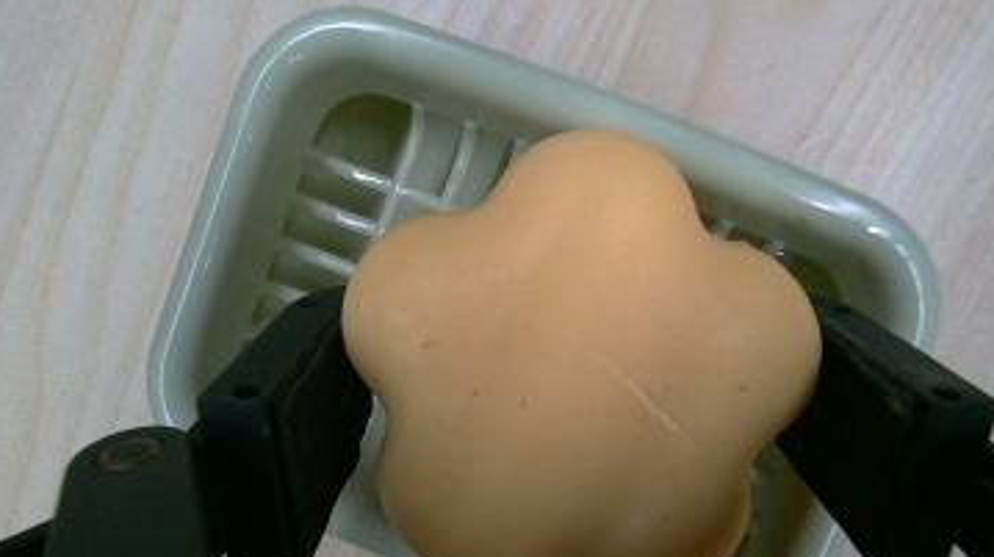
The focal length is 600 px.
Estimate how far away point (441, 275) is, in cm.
7.6
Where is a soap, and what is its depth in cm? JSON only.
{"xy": [582, 347], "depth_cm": 7.4}
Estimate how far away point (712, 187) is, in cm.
10.2
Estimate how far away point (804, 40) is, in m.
0.128
